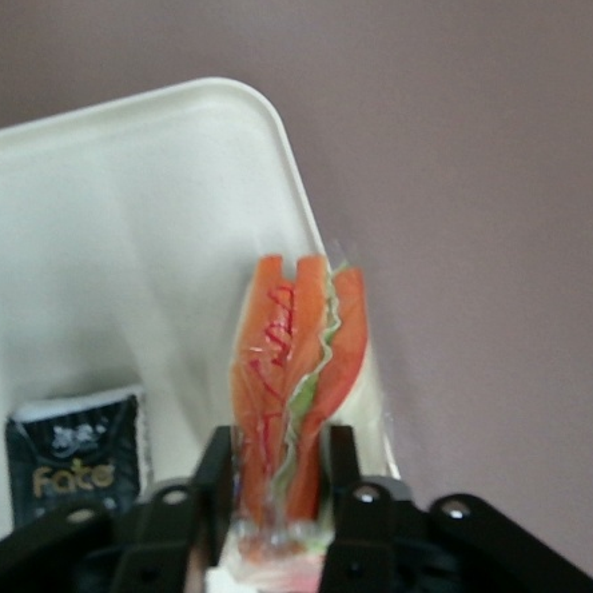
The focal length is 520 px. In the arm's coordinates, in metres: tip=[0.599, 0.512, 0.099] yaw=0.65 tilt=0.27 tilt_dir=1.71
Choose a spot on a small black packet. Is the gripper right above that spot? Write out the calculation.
Small black packet: pixel (75, 465)
Spot straight below the gripper: (287, 449)
Offset right in the image ≈ -0.085 m
Offset up in the image ≈ -0.019 m
Image right, in the arm's axes = (cos(yaw), sin(yaw)) = (cos(0.65), sin(0.65)) = (0.796, 0.605)
Image up, in the arm's axes = (-sin(yaw), cos(yaw)) = (-0.605, 0.796)
Move = offset right * image right + offset up * image up = -0.085 * (0.796, 0.605) + (-0.019) * (-0.605, 0.796) = (-0.056, -0.067) m
Target = tip + move = (0.599, 0.512) + (-0.056, -0.067) = (0.543, 0.445) m
Distance to move = sqrt((-0.056)^2 + (-0.067)^2) = 0.087 m
Lined up (within 0.02 m)? 0.087 >= 0.02, so no
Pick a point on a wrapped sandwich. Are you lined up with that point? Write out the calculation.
Wrapped sandwich: pixel (294, 354)
Spot straight below the gripper: (287, 449)
Offset right in the image ≈ 0.004 m
Offset up in the image ≈ 0.028 m
Image right, in the arm's axes = (cos(yaw), sin(yaw)) = (cos(0.65), sin(0.65)) = (0.796, 0.605)
Image up, in the arm's axes = (-sin(yaw), cos(yaw)) = (-0.605, 0.796)
Move = offset right * image right + offset up * image up = 0.004 * (0.796, 0.605) + 0.028 * (-0.605, 0.796) = (-0.014, 0.025) m
Target = tip + move = (0.599, 0.512) + (-0.014, 0.025) = (0.585, 0.537) m
Distance to move = sqrt((-0.014)^2 + 0.025^2) = 0.029 m
Lined up (within 0.02 m)? 0.029 >= 0.02, so no
